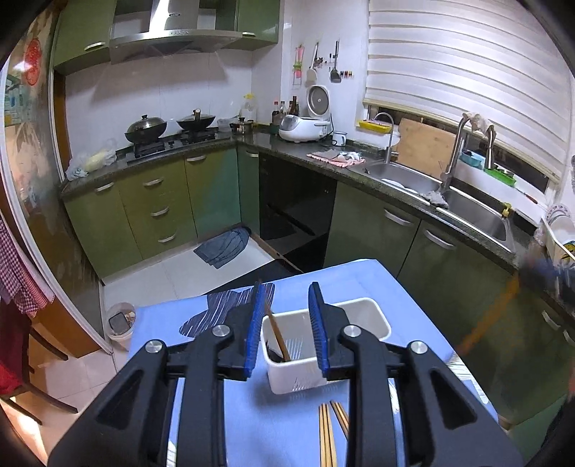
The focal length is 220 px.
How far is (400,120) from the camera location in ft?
3.702

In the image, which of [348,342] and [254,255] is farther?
[254,255]

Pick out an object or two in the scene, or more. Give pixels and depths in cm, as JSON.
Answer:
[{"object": "white holder", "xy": [377, 316], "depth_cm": 24.4}, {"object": "blue table", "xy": [383, 290], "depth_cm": 47.4}]

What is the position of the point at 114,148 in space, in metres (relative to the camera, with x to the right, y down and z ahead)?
(-1.228, -0.623, 1.144)

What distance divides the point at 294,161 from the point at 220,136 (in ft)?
2.590

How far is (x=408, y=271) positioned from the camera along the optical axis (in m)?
0.794

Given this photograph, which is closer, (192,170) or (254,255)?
(192,170)

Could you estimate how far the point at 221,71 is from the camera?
1539 millimetres

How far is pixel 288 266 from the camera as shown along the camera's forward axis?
1.536 meters

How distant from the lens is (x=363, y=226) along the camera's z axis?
2.982 ft

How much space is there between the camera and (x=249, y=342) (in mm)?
78

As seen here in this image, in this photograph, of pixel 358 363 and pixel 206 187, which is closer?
pixel 358 363

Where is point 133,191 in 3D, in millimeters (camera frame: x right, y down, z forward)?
(-951, -275, 1126)

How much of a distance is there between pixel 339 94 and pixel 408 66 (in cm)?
53.5

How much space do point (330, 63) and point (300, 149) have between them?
0.779 metres

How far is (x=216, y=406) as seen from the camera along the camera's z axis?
4.7 centimetres

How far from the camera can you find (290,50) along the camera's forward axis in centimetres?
136.5

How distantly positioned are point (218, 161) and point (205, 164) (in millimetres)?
99
